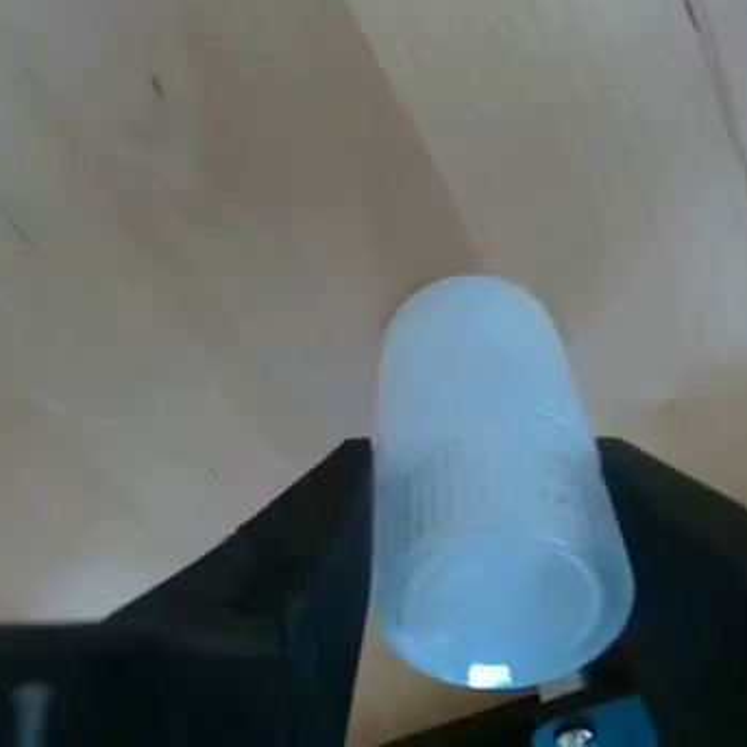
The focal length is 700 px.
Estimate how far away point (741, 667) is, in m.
0.069
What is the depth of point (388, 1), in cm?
10.7
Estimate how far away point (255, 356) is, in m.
0.137
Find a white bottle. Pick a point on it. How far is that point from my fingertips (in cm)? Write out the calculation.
Where the fingertips would meet: pixel (499, 468), depth: about 10.9 cm
White bottle: pixel (501, 562), depth: about 8.4 cm
Ahead = object depth - fingertip depth = 8.4 - 10.9 = -2.5 cm
Right of the fingertips: about -0.2 cm
Down from the fingertips: about 0.7 cm
Total distance = sqrt(ahead^2 + right^2 + down^2) = sqrt((-2.5)^2 + (-0.2)^2 + 0.7^2) = 2.6 cm
